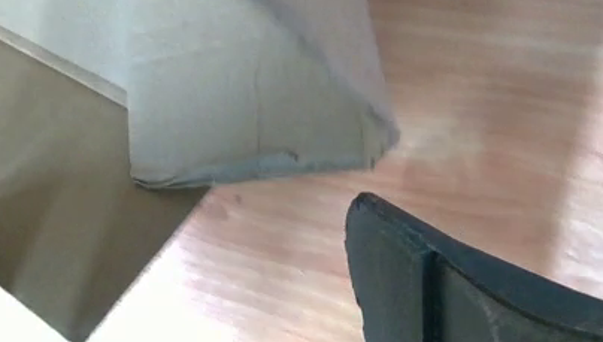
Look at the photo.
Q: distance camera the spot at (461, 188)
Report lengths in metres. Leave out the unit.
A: 0.175
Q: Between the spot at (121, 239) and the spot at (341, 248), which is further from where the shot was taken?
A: spot at (341, 248)
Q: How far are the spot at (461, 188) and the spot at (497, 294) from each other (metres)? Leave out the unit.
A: 0.088
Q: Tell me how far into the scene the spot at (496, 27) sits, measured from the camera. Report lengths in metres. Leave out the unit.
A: 0.168
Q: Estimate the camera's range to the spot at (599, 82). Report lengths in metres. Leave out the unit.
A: 0.166
